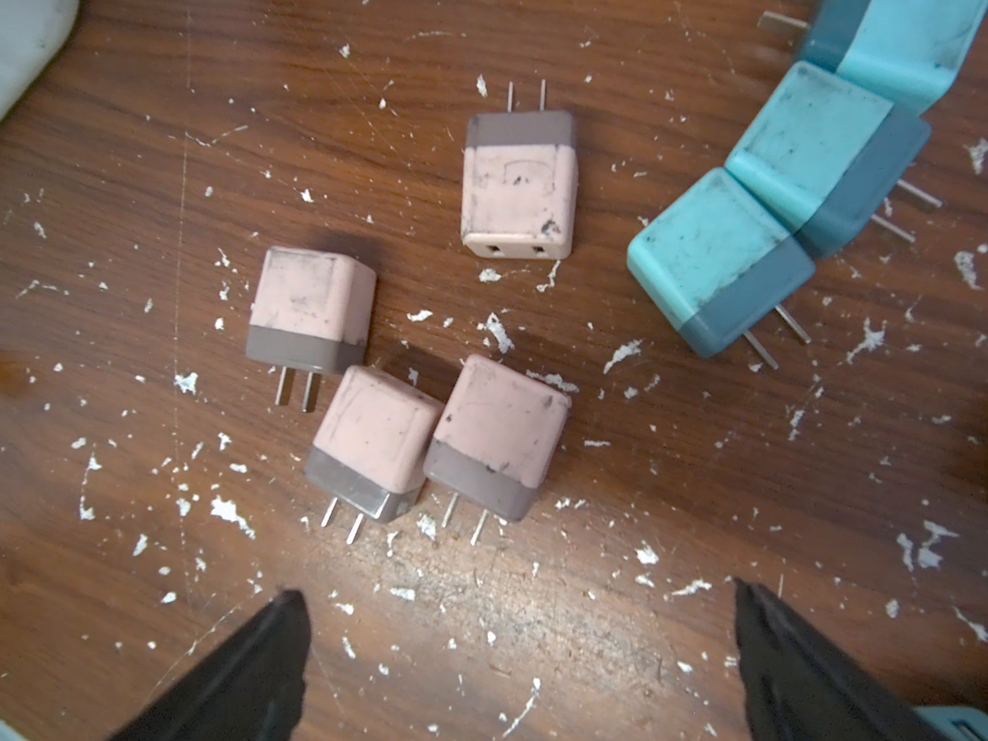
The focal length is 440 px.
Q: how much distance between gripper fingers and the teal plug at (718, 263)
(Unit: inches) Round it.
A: 5 inches.
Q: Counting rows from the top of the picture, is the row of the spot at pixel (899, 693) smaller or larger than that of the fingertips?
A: Larger.
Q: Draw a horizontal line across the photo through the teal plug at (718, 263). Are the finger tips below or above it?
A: Below.
